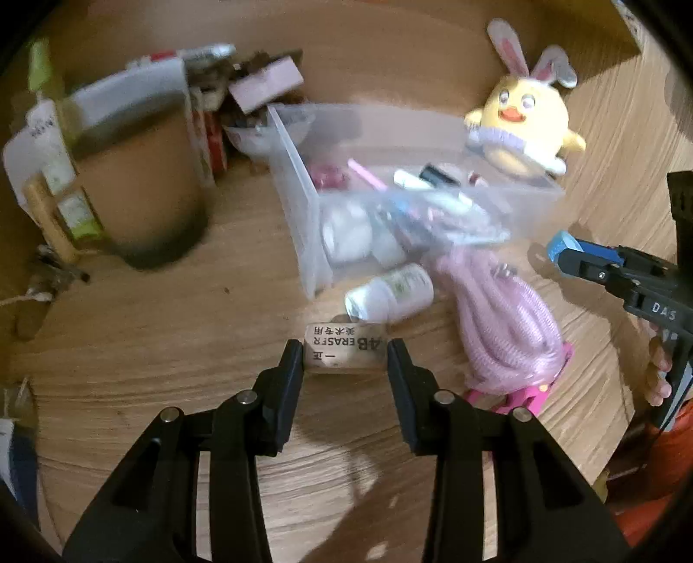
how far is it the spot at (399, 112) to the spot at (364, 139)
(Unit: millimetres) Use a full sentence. The real-world distance between the spot at (399, 112) and the spot at (364, 139) is approximately 50 millimetres.
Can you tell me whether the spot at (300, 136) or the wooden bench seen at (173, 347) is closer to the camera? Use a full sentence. In the depth comparison of the spot at (300, 136) and the wooden bench seen at (173, 347), the closer one is the wooden bench seen at (173, 347).
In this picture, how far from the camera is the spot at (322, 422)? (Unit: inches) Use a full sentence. The range from the camera to the spot at (322, 422) is 5.0 inches.
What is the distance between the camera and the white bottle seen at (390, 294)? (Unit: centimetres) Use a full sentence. The white bottle seen at (390, 294) appears at a camera distance of 14.9 centimetres.
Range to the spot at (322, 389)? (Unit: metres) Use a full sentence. The spot at (322, 389) sits 0.138 metres from the camera.
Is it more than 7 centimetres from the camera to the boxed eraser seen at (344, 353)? Yes
